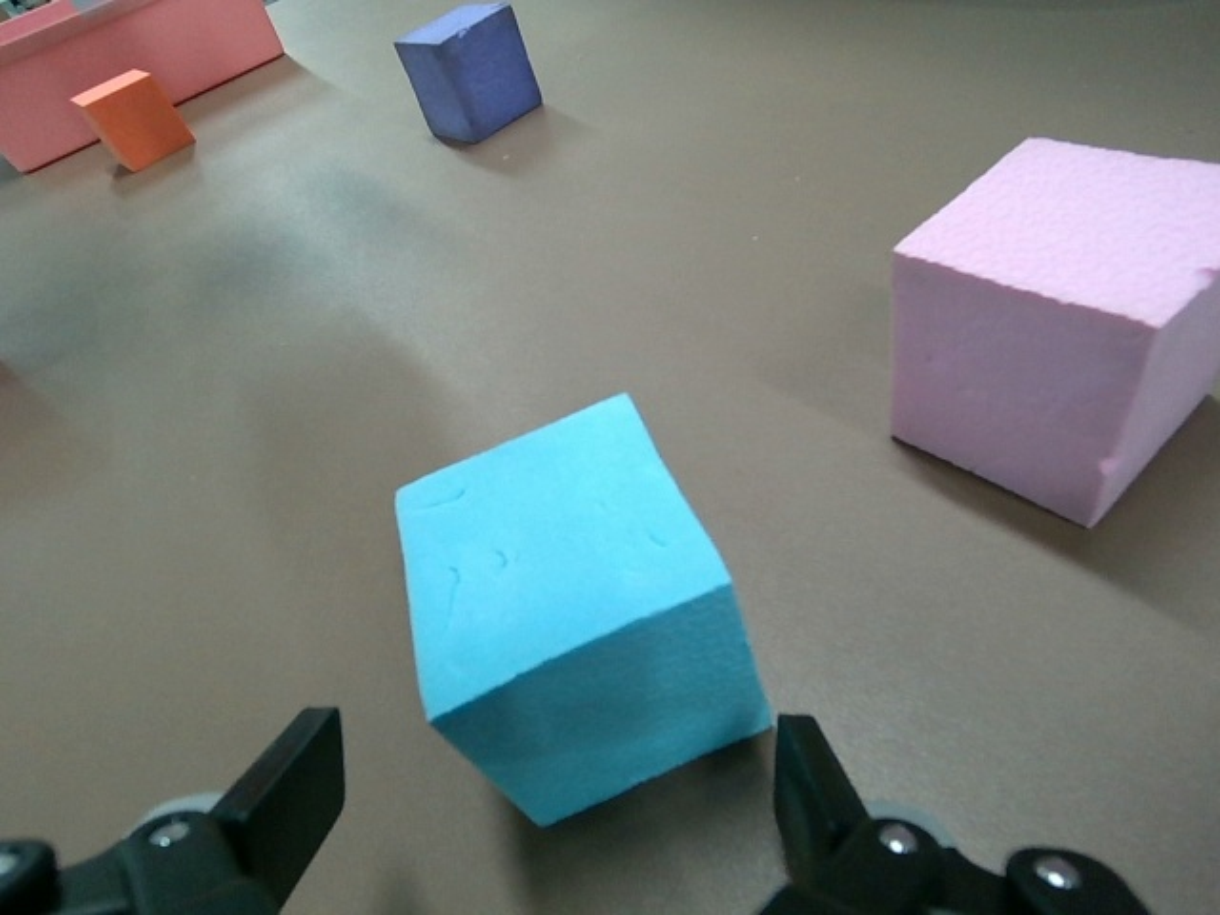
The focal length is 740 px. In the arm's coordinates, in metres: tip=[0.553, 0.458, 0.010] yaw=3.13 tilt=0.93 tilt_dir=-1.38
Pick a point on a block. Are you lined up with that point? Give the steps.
Block: at (586, 662)
Going straight down, the gripper lands at: (566, 728)
Gap right in the image ≈ 0.015 m
Gap up in the image ≈ -0.004 m
Image right, in the arm's axes = (cos(yaw), sin(yaw)) = (cos(3.13), sin(3.13)) = (-1.000, 0.012)
Image up, in the arm's axes = (-sin(yaw), cos(yaw)) = (-0.012, -1.000)
Move = gap right × image right + gap up × image up = 0.015 × (-1.000, 0.012) + (-0.004) × (-0.012, -1.000) = (-0.015, 0.004) m
New position = tip + move = (0.553, 0.458) + (-0.015, 0.004) = (0.538, 0.462) m
Distance to move = √((-0.015)² + 0.004²) = 0.016 m
Lined up (within 0.02 m)? 0.016 < 0.02, so yes
